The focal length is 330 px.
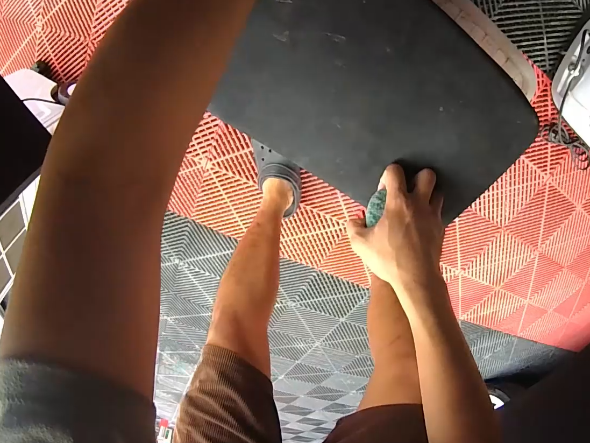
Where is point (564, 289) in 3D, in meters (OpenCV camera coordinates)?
(1.033, 0.274, 0.938)

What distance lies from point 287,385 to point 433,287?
1604mm

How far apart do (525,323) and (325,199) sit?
102.9cm

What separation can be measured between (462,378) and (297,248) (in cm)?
70.8

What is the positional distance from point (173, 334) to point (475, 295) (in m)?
1.307

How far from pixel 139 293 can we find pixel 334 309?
41.58 inches

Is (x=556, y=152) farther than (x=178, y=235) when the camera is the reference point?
No

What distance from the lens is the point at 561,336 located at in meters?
1.165

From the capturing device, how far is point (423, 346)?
27.8cm

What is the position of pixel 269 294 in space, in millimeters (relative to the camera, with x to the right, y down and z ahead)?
(-44, 123, 546)

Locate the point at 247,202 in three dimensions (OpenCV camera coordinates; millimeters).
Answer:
(-125, -49, 861)

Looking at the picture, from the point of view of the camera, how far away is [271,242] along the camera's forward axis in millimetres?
613

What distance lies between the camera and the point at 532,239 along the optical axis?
0.817 m

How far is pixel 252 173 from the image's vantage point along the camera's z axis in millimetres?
794

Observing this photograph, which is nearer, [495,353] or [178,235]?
[178,235]

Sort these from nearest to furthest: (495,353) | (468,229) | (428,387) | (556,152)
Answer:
1. (428,387)
2. (556,152)
3. (468,229)
4. (495,353)

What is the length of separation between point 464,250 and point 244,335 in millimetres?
709

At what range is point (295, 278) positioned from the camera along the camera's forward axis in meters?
1.028

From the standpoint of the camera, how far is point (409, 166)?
34.2 centimetres

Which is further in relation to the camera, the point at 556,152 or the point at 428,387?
the point at 556,152

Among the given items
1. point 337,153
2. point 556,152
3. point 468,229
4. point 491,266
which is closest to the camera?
point 337,153

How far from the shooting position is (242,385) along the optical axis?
0.395 metres

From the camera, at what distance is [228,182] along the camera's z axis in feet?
2.705
